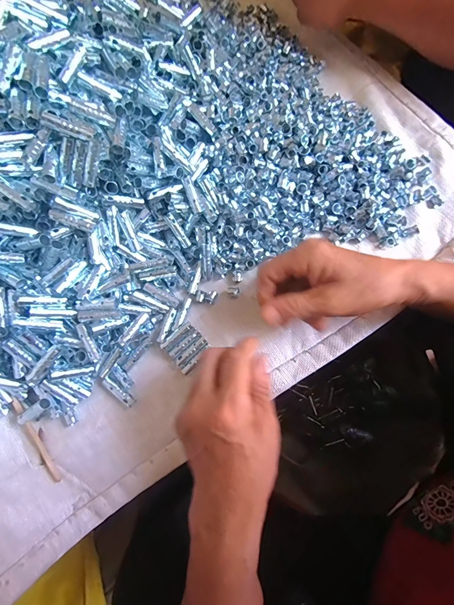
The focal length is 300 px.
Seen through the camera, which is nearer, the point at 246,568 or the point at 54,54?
the point at 246,568

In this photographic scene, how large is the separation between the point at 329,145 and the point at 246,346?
0.238 meters

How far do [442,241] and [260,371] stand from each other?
262 millimetres

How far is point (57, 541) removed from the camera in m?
0.264

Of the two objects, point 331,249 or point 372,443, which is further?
point 372,443

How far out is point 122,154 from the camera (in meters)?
0.274

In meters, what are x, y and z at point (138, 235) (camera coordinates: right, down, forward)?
(-0.091, -0.069, 0.306)

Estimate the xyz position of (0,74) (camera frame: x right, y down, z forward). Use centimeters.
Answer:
(-18.4, -18.5, 24.1)

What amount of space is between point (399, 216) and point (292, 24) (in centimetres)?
33.0

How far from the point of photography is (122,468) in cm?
29.1

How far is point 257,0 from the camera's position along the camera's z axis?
439 millimetres

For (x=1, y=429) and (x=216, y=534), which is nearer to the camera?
(x=216, y=534)

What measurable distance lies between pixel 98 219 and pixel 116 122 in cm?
8.9

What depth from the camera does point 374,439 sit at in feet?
1.986

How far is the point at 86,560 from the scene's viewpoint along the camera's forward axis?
653 mm

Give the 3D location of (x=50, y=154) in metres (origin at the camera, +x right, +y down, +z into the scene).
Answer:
(-0.154, -0.129, 0.258)

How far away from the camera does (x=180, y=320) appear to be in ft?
1.030

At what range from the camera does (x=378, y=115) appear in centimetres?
37.1

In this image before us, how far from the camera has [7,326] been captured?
0.872ft

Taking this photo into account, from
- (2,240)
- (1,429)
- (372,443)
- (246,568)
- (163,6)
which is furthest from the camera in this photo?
(372,443)

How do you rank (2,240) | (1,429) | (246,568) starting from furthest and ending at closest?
(1,429) > (2,240) > (246,568)

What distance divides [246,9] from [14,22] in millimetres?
337

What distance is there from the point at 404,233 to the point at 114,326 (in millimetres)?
326
